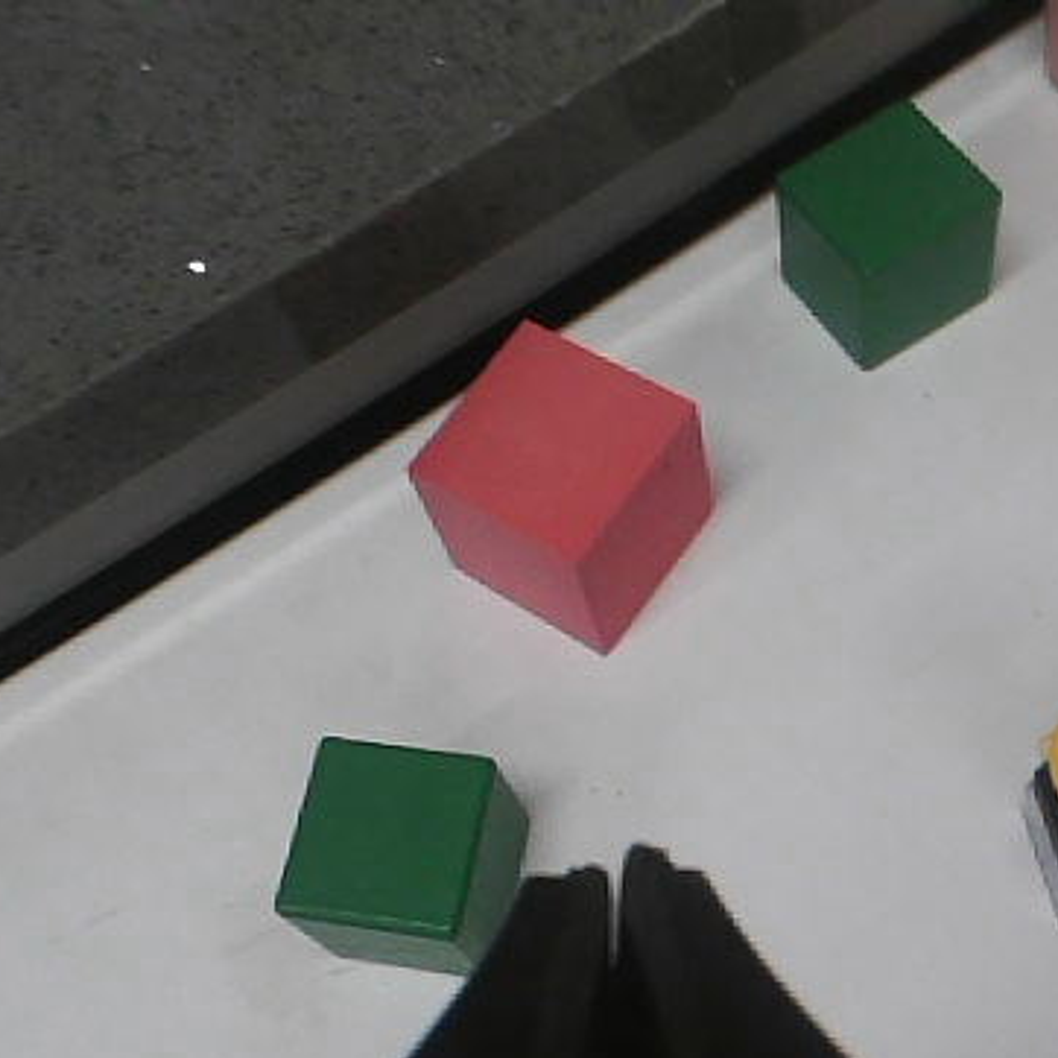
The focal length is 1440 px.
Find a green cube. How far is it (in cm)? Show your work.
Location: (884, 217)
Opposite edges: (795, 290), (983, 173)
Size in pixels = √((983 − 795)² + (290 − 173)²) = 221 px
Real size ≈ 6.7 cm
Distance from the camera = focal length × real size ÷ size in pixels = 1440 × 6.7 ÷ 221 = 43.7 cm
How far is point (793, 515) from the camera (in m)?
0.433
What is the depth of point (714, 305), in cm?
46.6
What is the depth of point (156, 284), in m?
0.383
